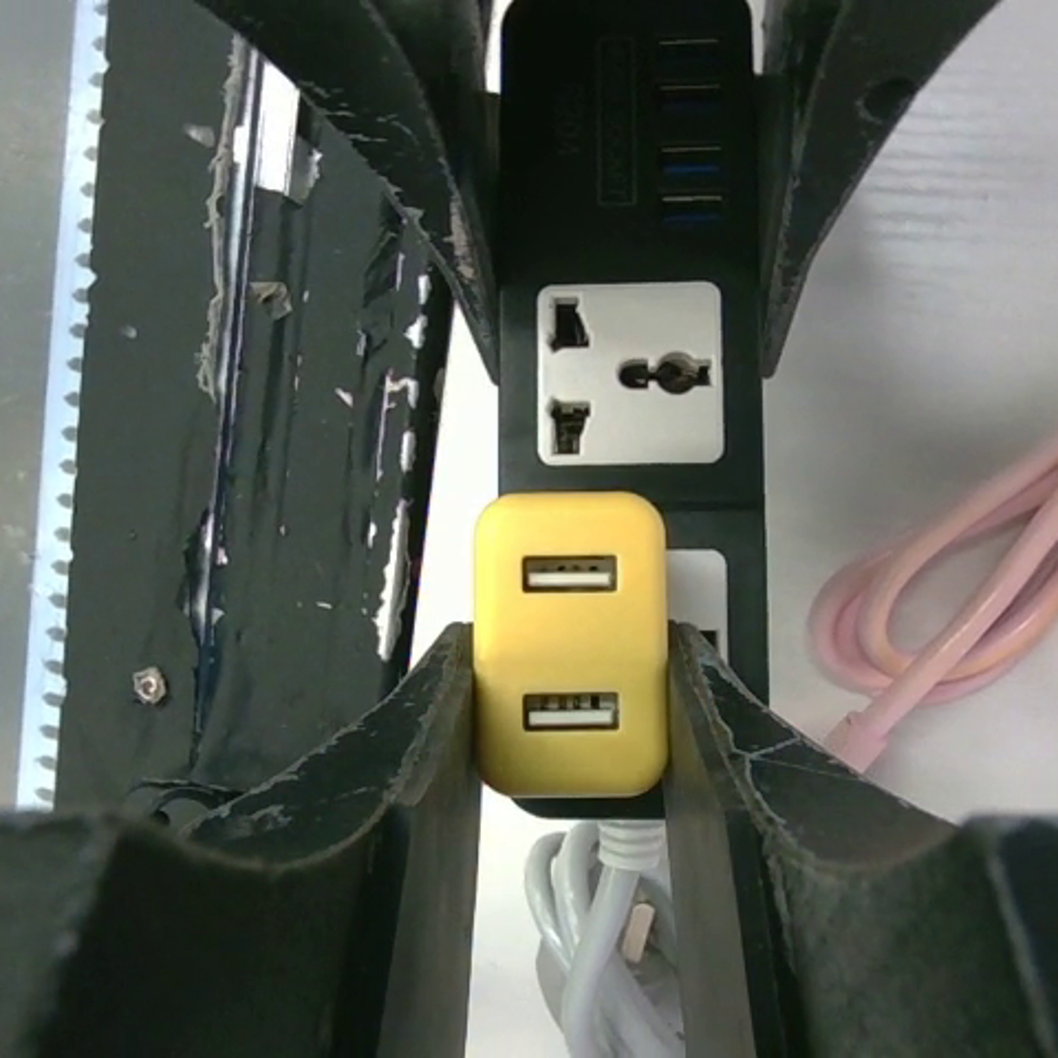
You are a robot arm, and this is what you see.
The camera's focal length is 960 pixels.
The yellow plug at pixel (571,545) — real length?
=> 4cm
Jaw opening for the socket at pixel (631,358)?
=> 3cm
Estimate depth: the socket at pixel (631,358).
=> 17cm
